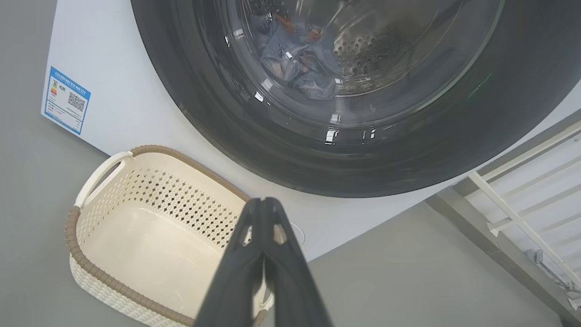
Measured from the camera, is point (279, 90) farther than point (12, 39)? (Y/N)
N
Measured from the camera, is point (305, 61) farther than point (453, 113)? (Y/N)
Y
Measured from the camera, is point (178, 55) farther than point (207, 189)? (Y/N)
N
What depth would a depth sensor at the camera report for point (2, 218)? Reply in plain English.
Point (2, 218) sits 35.6 cm from the camera.
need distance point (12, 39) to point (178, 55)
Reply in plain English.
Straight-line distance, point (12, 39) to point (178, 55): 46.6 cm.
